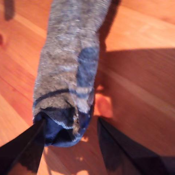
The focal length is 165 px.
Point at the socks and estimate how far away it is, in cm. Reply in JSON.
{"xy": [67, 84], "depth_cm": 11.6}
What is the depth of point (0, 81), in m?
0.210
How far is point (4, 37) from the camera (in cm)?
21.1
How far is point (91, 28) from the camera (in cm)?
12.0
